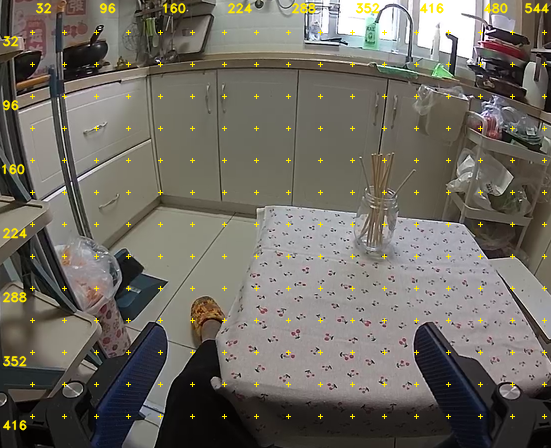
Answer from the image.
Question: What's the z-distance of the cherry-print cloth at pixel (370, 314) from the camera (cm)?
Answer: About 46 cm.

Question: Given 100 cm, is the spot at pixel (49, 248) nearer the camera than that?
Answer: Yep.

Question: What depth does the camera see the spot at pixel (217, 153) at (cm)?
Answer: About 147 cm.

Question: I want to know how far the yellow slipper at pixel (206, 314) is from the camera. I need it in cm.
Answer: About 95 cm.

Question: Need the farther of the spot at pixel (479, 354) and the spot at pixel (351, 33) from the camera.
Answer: The spot at pixel (351, 33).

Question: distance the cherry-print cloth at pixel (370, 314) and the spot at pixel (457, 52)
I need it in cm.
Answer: About 184 cm.

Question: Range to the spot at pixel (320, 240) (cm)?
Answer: About 65 cm.

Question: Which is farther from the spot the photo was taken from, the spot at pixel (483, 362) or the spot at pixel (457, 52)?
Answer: The spot at pixel (457, 52).

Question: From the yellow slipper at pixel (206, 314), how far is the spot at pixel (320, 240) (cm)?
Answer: About 51 cm.

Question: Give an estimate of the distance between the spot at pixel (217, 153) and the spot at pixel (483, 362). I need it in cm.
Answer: About 139 cm.

